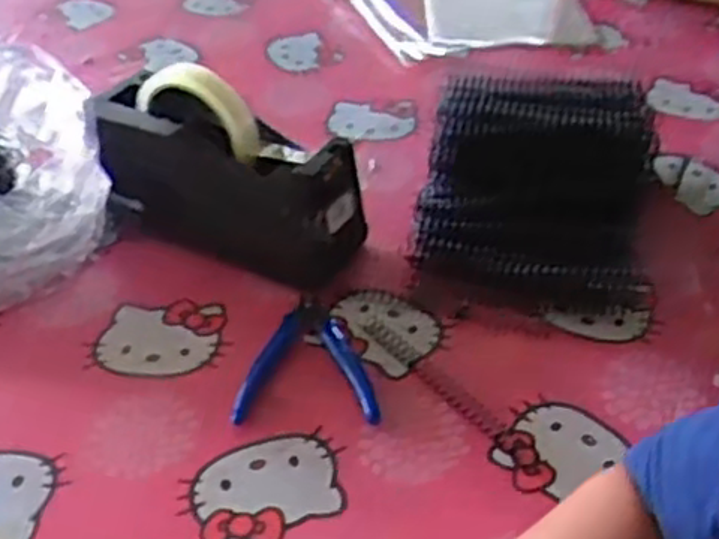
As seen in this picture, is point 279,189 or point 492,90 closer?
point 279,189

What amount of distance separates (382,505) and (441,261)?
0.203 meters

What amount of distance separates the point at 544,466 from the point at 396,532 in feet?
0.316

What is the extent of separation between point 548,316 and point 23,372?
344mm

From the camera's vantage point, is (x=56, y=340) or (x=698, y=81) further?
(x=698, y=81)

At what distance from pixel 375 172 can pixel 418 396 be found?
0.841 feet

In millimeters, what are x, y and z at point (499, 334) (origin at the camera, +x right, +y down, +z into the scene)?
(92, 43, 635)

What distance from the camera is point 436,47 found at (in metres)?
0.948

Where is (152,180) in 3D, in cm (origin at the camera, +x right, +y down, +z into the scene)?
(-14.9, -6.4, 69.1)

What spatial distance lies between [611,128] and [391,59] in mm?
296

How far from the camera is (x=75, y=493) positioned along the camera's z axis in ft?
1.757

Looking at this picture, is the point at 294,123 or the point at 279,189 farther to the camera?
the point at 294,123

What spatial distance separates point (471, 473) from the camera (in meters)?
0.546

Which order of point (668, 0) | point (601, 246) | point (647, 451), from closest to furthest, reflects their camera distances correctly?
point (647, 451), point (601, 246), point (668, 0)

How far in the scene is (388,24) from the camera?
3.221 feet

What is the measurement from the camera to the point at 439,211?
0.701 metres

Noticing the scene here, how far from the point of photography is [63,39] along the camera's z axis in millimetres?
1014

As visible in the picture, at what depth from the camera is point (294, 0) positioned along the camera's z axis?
105.2cm

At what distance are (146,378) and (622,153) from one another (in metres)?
0.371

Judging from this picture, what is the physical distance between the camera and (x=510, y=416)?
1.892ft

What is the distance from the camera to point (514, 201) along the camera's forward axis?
0.672 m

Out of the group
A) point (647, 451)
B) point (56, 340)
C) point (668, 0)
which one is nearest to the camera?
point (647, 451)

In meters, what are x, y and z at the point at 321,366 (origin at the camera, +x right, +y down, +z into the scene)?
(-0.024, 0.061, 0.609)
